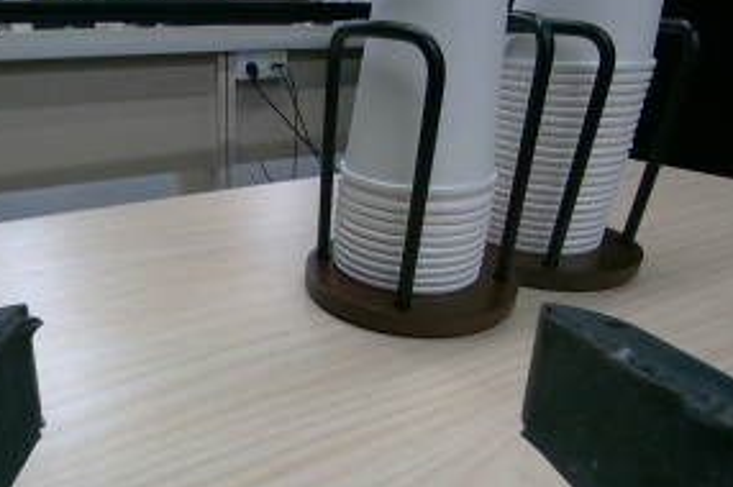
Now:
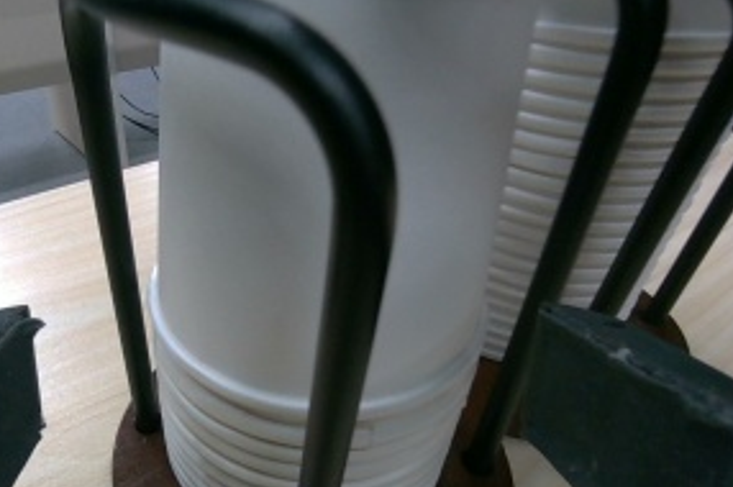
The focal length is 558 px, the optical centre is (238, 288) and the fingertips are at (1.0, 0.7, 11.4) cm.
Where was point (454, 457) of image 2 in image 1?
[487, 277]
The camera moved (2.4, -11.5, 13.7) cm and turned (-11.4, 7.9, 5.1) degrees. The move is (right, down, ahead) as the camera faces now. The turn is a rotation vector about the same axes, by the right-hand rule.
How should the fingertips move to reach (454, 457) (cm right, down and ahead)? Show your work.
Same point in image 1: (487, 277)
Lens distortion: small
Corrected for the turn = (487, 277) rotated by (11.4, -7.9, -5.1) degrees = (398, 149)
Disparity in y = 149 - 457 = -308 px
Pixels from centre = 149 - 288 = -139 px
Depth = (focal length * move down - pixels from centre * move ahead) / disparity = (558 * (-11.5) - (-139) * 13.7) / (-308) = (-6417 - (-1904.3)) / (-308) = -4512.7 / (-308) = 14.7 cm
Right of the camera = (x - centre x) * depth / focal length = (454 - 238) * 14.7 / 558 = 5.7 cm
Down from the camera = (y - centre y) * depth / focal length = (457 - 288) * 14.7 / 558 = 4.5 cm
Offset = (right, down, depth) - fingertips = (5.7, 4.5, 14.7) - (1.0, 0.7, 11.4) = (4.7, 3.8, 3.3) cm
Between the fingers? no
